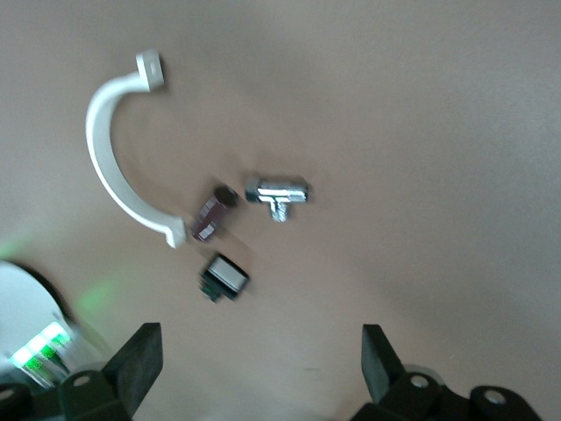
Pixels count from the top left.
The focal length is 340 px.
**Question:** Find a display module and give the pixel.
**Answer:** (x=223, y=279)

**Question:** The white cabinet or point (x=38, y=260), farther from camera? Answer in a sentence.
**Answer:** I can't answer that: there isn't a white cabinet in the photo.

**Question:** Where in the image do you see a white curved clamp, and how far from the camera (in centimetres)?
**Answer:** (x=110, y=167), 38 cm

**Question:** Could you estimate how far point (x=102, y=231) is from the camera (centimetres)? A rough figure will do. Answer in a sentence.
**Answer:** The depth at point (x=102, y=231) is 45 cm.

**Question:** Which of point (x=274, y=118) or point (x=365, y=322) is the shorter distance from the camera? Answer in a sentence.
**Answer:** Comparing how far point (x=274, y=118) and point (x=365, y=322) are from the camera, the nearer is point (x=274, y=118).

